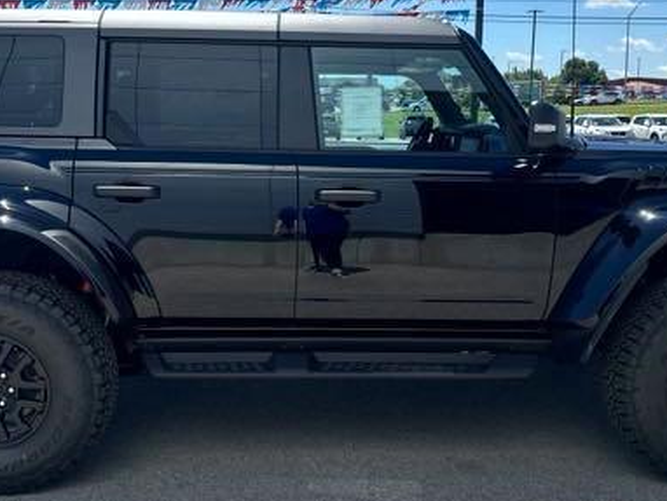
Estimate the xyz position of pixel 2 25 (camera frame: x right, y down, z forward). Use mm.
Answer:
(-1369, -932, 3403)

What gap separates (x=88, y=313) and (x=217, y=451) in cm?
91

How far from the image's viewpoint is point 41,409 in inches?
133

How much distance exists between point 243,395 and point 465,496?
156 centimetres

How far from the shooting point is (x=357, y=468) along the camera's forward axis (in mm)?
3658

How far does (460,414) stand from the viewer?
4315 mm

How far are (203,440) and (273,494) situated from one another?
2.16ft

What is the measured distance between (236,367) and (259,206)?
0.70 m

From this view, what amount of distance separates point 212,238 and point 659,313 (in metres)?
1.86

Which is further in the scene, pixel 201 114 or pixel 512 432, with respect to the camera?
pixel 512 432

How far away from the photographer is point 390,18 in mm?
3527

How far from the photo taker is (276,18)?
11.5 ft

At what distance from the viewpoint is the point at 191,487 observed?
3.47 meters

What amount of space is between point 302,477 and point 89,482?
2.95 ft

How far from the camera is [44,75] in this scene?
3412 mm

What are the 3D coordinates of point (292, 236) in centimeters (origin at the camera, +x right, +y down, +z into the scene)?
(-17, -6, 340)

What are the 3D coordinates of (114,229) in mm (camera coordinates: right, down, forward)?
(-886, -85, 3343)

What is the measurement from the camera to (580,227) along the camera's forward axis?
137 inches

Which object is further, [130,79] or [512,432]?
[512,432]

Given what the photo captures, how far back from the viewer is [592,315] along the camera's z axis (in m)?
3.39
